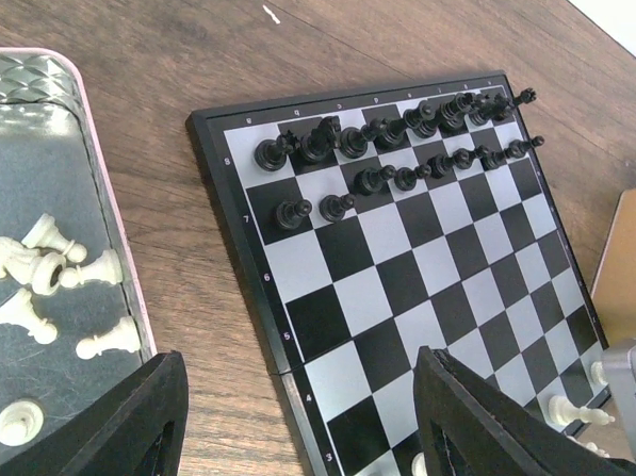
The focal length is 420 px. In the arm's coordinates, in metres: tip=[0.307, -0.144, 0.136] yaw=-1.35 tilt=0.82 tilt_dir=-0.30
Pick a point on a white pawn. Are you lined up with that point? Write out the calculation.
White pawn: at (16, 311)
Where the gripper would land if it went straight down: (182, 353)
Offset right in the picture: about -0.069 m
Offset up in the picture: about 0.018 m
Picture right, in the arm's axes = (cos(yaw), sin(yaw)) = (cos(-1.35), sin(-1.35)) = (0.219, -0.976)
Picture up, in the arm's axes = (-sin(yaw), cos(yaw)) = (0.976, 0.219)
Move = offset right * picture right + offset up * picture up = -0.069 * (0.219, -0.976) + 0.018 * (0.976, 0.219) = (0.002, 0.071) m
Target = tip + move = (0.307, -0.144) + (0.002, 0.071) = (0.309, -0.073) m
Length of the move = sqrt(0.002^2 + 0.071^2) = 0.071 m
Lined up (within 0.02 m)? 0.071 >= 0.02, so no
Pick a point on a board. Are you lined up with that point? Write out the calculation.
Board: at (457, 263)
Where the gripper would land if it went straight down: (182, 353)
Offset right in the picture: about 0.176 m
Offset up in the picture: about 0.054 m
Picture right, in the arm's axes = (cos(yaw), sin(yaw)) = (cos(-1.35), sin(-1.35)) = (0.219, -0.976)
Picture up, in the arm's axes = (-sin(yaw), cos(yaw)) = (0.976, 0.219)
Move = offset right * picture right + offset up * picture up = 0.176 * (0.219, -0.976) + 0.054 * (0.976, 0.219) = (0.091, -0.160) m
Target = tip + move = (0.307, -0.144) + (0.091, -0.160) = (0.398, -0.304) m
Length of the move = sqrt(0.091^2 + (-0.160)^2) = 0.184 m
Lined up (within 0.02 m)? 0.184 >= 0.02, so no
